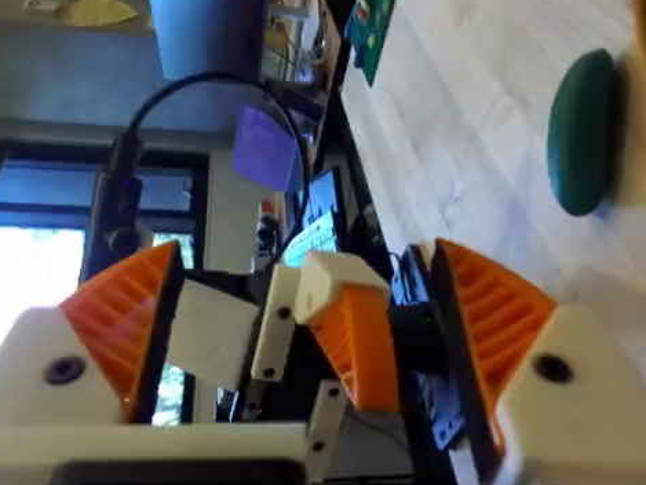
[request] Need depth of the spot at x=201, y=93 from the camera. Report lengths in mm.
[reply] Approximately 2676 millimetres.
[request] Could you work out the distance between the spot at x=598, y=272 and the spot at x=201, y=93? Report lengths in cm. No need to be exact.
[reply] Best guess: 264 centimetres.
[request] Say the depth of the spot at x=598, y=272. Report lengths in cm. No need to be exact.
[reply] About 30 centimetres.
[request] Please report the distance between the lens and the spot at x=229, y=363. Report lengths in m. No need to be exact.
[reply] 0.33 metres.
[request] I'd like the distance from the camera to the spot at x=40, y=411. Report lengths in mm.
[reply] Somewhere near 126 millimetres.
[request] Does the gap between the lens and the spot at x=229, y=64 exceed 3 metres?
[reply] no
